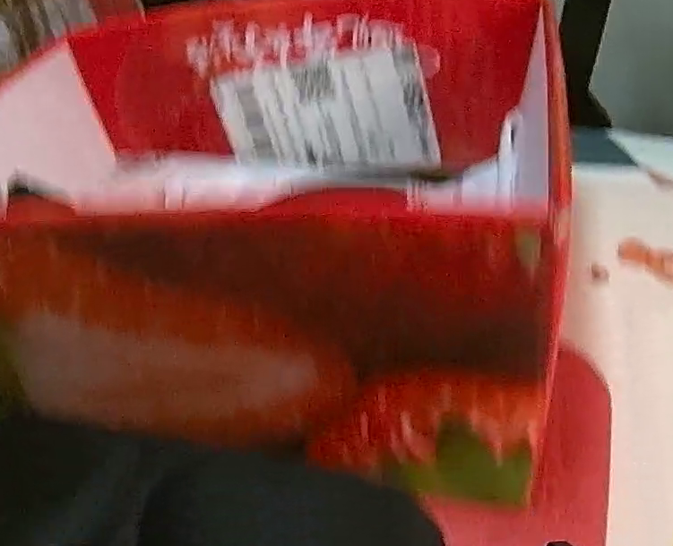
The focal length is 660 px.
If you stretched a string from the surface at column 651, row 306 straight to the surface at column 179, row 100, how long would it be?
(A) 5 inches (B) 8 inches (C) 12 inches
C
Who's farther from the camera here, the surface at column 179, row 100 or the surface at column 337, row 394?
(A) the surface at column 179, row 100 (B) the surface at column 337, row 394
A
Looking at this photo, what's the depth of the surface at column 651, row 306?
(A) 44 inches (B) 23 inches (C) 6 inches (D) 12 inches
D
In this picture, how far from the camera is the surface at column 366, row 263?
(A) 5 inches (B) 7 inches
B
Is the surface at column 4, row 190 more distant from the camera than 30 inches?
(A) Yes (B) No
B
Guess how far the surface at column 574, row 234 is from the lens.
(A) 7 inches (B) 14 inches
B
Please give distance of the surface at column 4, row 190 from the surface at column 337, row 394.
(A) 10 inches (B) 18 inches
A
what's the real distance the surface at column 288, row 476 to the surface at column 366, row 263
(A) 1 inch (B) 4 inches (C) 2 inches
B
